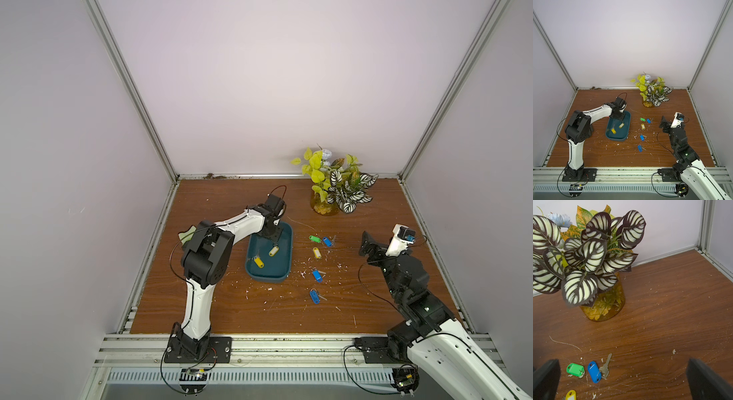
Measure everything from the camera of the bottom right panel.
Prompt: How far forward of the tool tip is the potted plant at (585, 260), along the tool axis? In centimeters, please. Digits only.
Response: 16.1

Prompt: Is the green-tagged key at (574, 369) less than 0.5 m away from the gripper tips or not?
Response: yes

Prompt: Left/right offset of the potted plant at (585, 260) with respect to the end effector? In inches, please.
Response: left 2.2

